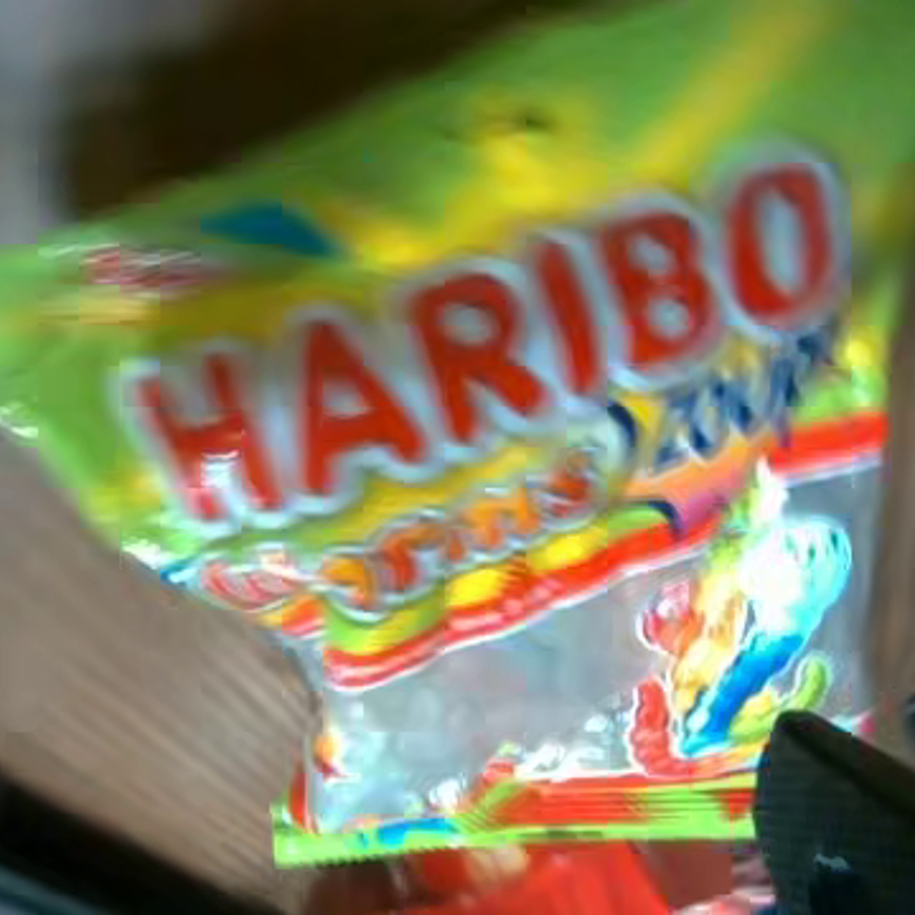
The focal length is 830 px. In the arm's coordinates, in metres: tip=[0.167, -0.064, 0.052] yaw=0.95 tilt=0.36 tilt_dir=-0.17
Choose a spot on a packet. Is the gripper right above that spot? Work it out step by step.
Packet: pixel (446, 382)
Going straight down, the gripper lands at: (331, 553)
Error right in the image ~ 0.016 m
Error up in the image ~ 0.022 m
Image right, in the arm's axes = (cos(yaw), sin(yaw)) = (cos(0.95), sin(0.95)) = (0.582, 0.813)
Image up, in the arm's axes = (-sin(yaw), cos(yaw)) = (-0.813, 0.582)
Move = error right * image right + error up * image up = 0.016 * (0.582, 0.813) + 0.022 * (-0.813, 0.582) = (-0.009, 0.026) m
Target = tip + move = (0.167, -0.064) + (-0.009, 0.026) = (0.158, -0.038) m
Distance to move = sqrt((-0.009)**2 + 0.026**2) = 0.028 m
Lined up (within 0.02 m)? 0.028 >= 0.02, so no
